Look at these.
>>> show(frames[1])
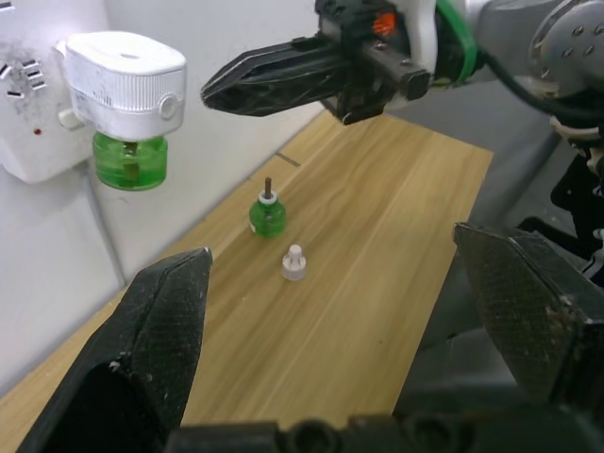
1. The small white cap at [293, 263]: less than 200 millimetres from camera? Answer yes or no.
no
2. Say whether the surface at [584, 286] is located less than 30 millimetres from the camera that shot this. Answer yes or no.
no
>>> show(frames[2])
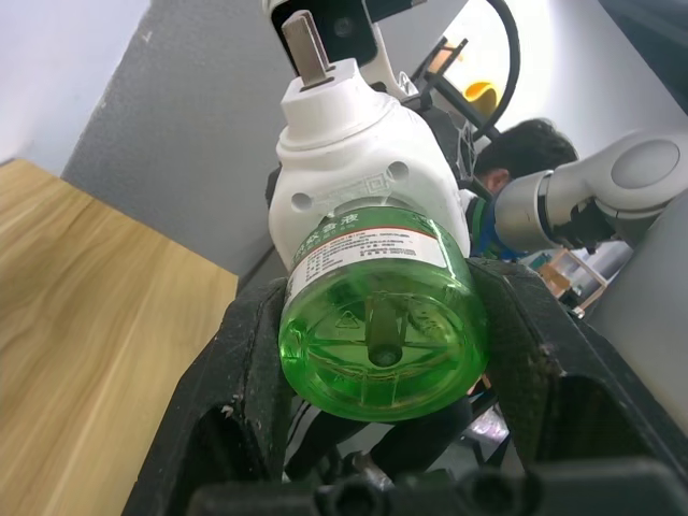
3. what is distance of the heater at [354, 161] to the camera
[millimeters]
approximately 108 millimetres
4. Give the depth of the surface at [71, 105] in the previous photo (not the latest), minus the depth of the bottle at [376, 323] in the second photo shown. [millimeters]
128 millimetres
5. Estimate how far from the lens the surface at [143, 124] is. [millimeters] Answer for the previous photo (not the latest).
approximately 190 millimetres
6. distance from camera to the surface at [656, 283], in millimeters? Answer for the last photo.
approximately 246 millimetres
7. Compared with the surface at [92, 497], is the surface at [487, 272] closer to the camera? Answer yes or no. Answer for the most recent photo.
yes
